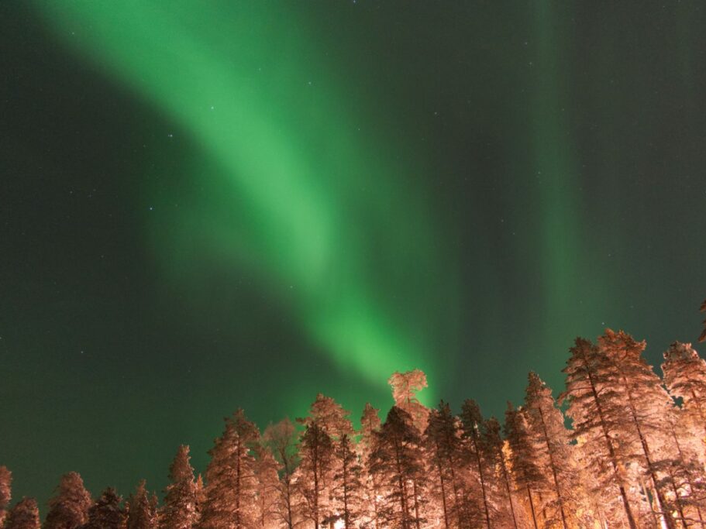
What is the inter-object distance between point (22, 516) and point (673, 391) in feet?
234

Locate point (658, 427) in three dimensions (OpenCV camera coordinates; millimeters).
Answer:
(19495, 10452, 29654)

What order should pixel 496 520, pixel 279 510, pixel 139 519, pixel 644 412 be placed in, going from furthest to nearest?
1. pixel 139 519
2. pixel 279 510
3. pixel 496 520
4. pixel 644 412

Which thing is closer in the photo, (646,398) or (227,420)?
(646,398)

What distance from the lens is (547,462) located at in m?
39.5

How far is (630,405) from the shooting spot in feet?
101

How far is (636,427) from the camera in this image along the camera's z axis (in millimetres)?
30138

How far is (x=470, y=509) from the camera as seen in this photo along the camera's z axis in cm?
3703

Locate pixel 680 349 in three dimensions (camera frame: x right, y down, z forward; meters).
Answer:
(27.41, 7.15, 38.78)

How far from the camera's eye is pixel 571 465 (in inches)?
1618

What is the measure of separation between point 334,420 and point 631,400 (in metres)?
24.7

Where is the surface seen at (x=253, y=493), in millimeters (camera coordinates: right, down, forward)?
(-8104, 18828, 39009)

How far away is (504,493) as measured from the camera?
1661 inches

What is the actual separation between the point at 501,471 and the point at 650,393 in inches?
784

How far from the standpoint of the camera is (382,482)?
126 ft

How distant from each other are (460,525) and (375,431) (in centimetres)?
953

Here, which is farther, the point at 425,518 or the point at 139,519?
the point at 139,519

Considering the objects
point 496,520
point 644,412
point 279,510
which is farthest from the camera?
point 279,510

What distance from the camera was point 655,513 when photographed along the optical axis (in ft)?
93.9

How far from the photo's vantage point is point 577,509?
39.8m

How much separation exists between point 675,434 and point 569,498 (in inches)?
381

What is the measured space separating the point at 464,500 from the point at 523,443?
23.1 feet
